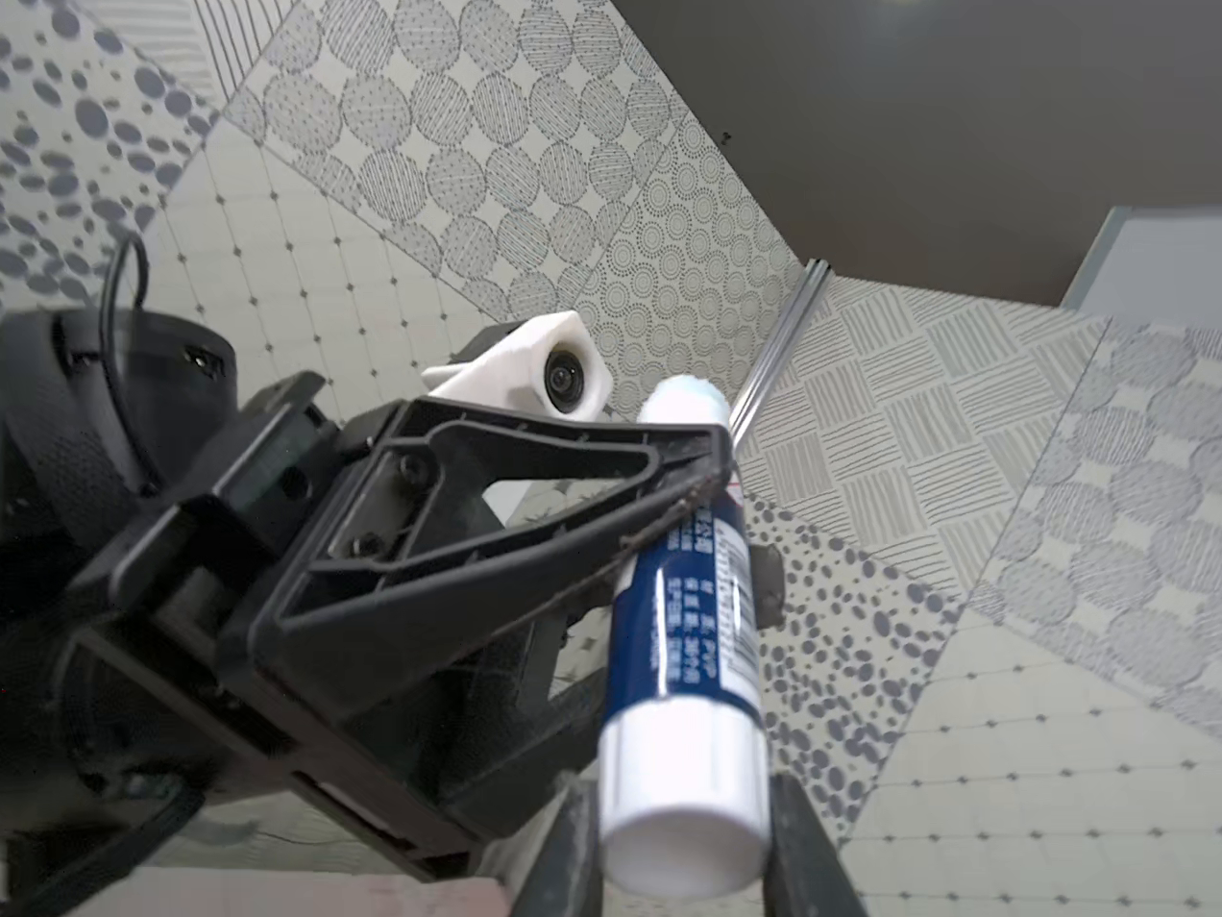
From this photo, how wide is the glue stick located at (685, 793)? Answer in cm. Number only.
2.2
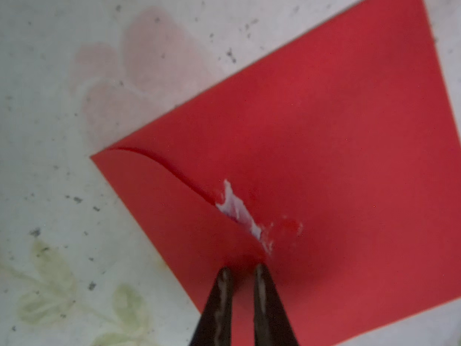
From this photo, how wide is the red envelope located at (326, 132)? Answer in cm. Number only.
11.0
